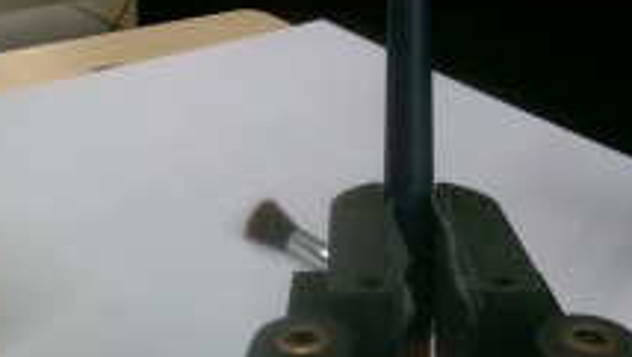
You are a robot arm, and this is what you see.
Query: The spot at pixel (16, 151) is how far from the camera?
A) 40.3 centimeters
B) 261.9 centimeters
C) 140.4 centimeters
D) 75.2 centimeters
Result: A
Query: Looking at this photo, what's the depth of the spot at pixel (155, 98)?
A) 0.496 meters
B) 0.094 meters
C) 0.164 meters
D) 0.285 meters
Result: A
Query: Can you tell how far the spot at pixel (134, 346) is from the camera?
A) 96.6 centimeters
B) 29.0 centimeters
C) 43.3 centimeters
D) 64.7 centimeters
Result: B
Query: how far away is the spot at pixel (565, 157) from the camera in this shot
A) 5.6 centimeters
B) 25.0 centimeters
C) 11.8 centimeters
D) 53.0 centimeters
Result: D
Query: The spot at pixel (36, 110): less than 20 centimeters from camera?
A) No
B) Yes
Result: A
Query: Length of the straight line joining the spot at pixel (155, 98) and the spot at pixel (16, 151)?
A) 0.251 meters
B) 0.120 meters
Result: B
